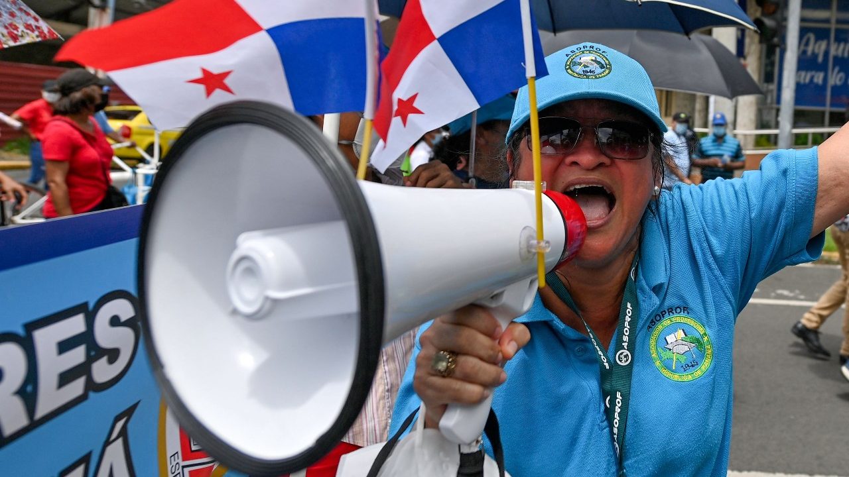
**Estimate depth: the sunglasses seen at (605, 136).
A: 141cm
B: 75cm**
A

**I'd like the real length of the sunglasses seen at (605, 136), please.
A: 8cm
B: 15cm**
B

